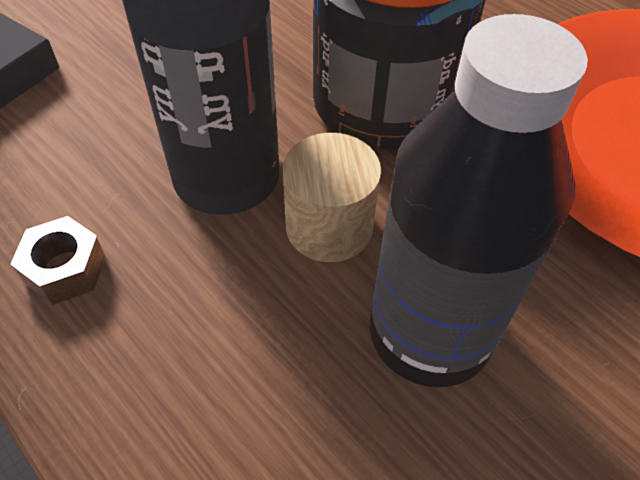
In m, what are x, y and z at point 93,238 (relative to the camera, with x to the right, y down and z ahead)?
(-0.101, -0.001, 0.284)

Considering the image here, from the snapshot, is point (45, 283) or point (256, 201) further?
point (256, 201)

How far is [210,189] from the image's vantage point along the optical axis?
0.298 m

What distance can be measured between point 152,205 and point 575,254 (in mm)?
207

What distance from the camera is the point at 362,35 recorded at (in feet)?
0.917

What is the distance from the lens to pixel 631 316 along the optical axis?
0.284 meters

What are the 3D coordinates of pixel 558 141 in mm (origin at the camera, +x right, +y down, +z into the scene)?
(64, -26, 171)

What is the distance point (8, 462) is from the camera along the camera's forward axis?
2.888ft

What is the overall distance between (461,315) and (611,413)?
9.6cm

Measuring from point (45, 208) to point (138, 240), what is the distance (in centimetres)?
5.3

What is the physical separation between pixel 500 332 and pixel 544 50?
0.114 meters

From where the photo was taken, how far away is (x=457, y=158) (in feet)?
0.564

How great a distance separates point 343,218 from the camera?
0.891ft

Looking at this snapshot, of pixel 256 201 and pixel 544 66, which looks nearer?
pixel 544 66

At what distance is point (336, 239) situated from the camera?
284mm

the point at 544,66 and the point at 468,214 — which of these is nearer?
the point at 544,66

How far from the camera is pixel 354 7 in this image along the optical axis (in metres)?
0.274
